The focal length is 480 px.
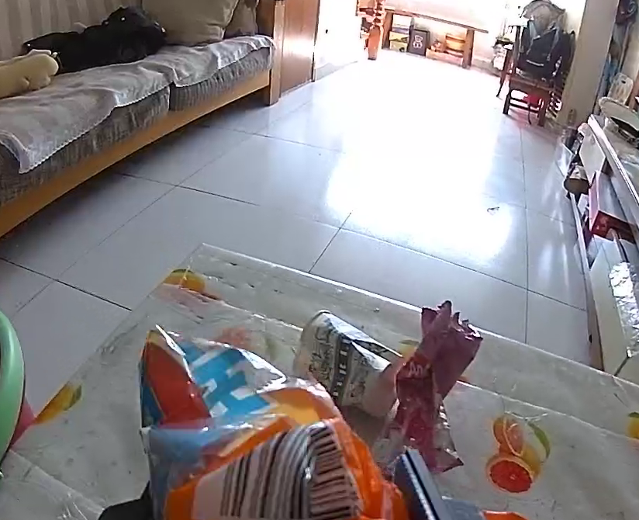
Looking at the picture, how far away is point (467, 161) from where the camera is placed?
2.11 meters

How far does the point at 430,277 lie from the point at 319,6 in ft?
7.12

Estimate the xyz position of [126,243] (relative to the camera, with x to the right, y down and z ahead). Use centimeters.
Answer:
(-54.5, -6.0, 128.2)

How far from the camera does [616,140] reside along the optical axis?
1.46 metres

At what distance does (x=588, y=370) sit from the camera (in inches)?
16.60

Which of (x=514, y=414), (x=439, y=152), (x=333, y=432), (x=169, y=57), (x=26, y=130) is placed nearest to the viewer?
(x=333, y=432)

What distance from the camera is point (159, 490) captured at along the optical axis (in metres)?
0.08

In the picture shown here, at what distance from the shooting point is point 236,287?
46.4cm

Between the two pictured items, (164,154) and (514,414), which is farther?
(164,154)

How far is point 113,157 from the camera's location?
1.42 meters

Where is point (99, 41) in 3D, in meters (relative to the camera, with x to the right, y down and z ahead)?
(-0.789, -0.850, 1.520)

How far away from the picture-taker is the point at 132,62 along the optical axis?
162.5 centimetres

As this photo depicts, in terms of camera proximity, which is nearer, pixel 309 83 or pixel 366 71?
pixel 309 83

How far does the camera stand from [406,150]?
2.10 metres

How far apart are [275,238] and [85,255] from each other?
542 millimetres

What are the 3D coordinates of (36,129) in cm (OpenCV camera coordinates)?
(-71.6, -36.8, 105.0)

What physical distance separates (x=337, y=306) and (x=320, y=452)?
375mm

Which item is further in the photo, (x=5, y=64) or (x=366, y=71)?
(x=366, y=71)

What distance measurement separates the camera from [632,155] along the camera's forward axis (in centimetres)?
134.2

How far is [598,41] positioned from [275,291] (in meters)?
3.12

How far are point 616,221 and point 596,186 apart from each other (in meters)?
0.22

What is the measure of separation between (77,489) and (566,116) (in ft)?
11.04

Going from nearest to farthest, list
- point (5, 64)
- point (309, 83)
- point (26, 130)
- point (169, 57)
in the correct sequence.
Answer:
point (26, 130)
point (5, 64)
point (169, 57)
point (309, 83)
